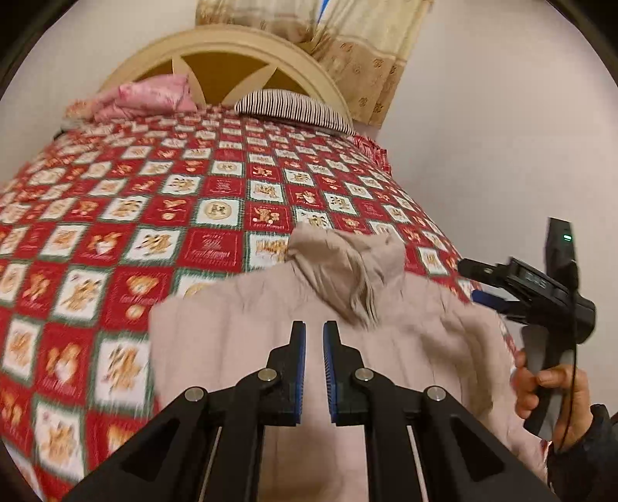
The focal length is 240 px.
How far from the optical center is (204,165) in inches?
22.23

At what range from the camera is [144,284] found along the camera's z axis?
0.277 m

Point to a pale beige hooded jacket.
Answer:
[406,348]

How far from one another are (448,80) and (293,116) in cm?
126.0

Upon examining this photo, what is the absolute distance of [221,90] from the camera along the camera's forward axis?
1131 mm

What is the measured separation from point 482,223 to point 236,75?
1.753 m

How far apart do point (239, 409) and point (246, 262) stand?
320mm

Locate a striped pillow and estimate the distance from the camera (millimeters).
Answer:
(290,106), 1058 millimeters

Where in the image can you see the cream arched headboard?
(232, 50)

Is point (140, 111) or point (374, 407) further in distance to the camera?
point (140, 111)

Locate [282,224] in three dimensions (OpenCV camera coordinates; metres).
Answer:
(-0.053, -0.078, 0.467)

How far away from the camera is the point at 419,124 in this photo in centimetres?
151.8

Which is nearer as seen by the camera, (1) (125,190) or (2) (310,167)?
(1) (125,190)

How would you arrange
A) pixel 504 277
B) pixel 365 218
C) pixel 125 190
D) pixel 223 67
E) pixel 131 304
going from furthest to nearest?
pixel 223 67 > pixel 365 218 > pixel 125 190 > pixel 131 304 > pixel 504 277

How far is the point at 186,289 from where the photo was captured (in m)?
0.300

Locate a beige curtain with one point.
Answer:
(367, 46)

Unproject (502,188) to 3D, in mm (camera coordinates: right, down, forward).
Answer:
(1127, -449, 1030)

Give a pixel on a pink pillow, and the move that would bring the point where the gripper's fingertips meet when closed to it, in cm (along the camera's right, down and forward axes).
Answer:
(147,97), offset (-78.3, -84.1, 61.3)

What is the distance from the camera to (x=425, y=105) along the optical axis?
140.3cm

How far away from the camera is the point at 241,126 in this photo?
89.2 cm

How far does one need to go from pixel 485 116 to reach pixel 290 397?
176.9cm

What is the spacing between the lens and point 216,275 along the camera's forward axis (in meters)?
0.334
